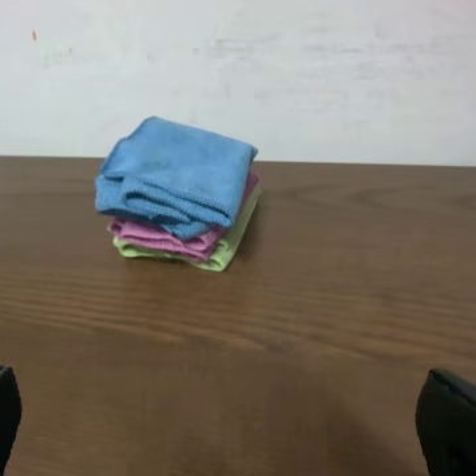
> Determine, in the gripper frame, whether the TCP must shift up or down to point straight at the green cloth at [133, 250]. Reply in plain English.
It's down.
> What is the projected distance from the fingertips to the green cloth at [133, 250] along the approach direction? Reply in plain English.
That'd be 0.305 meters.
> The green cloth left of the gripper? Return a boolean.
true
